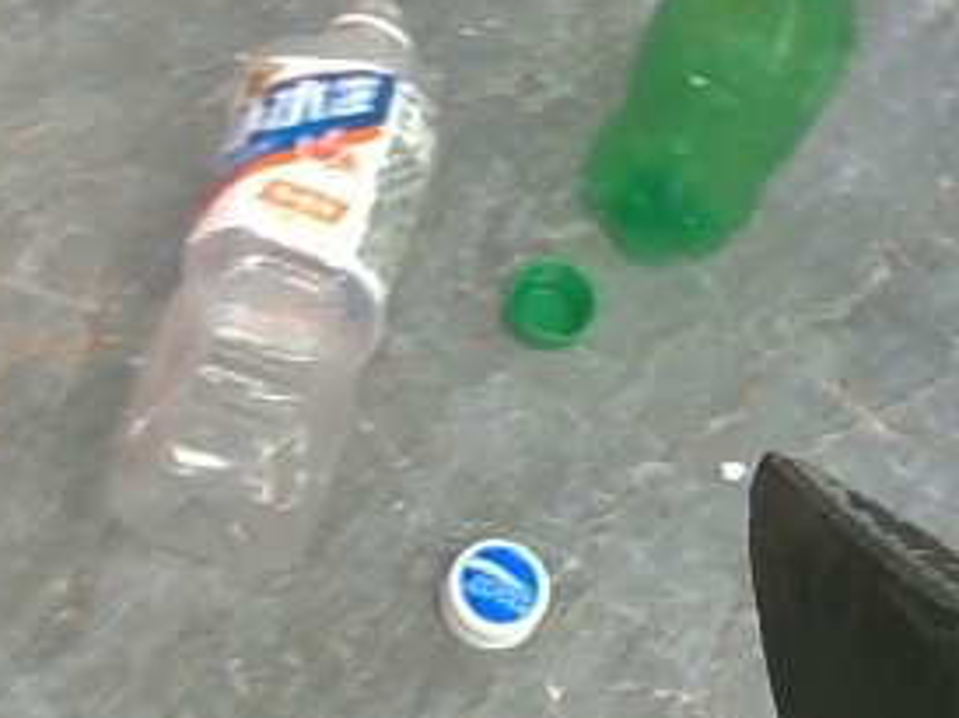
If you extend the line from the green cap at <551, 295> through the green bottle at <747, 43> beyond the green bottle at <747, 43>, does it keep heading left or right horizontally?
A) left
B) right
B
Is a rightward move in the image the correct choice for getting from the green cap at <551, 295> to the green bottle at <747, 43>?
A) yes
B) no
A
After applying np.flipud to the image, which would appear higher, the green bottle at <747, 43> or the green cap at <551, 295>?
A) the green bottle
B) the green cap
B
The left gripper takes the green bottle at <747, 43> and the right gripper takes the green cap at <551, 295>, both held across their width. Which gripper is opened further, right arm or left arm?
A) left arm
B) right arm
A
Shooting from very close at one fixed distance, which of the green bottle at <747, 43> or the green cap at <551, 295> would need fewer photos stitched together to cover all of it?
A) the green cap
B) the green bottle
A
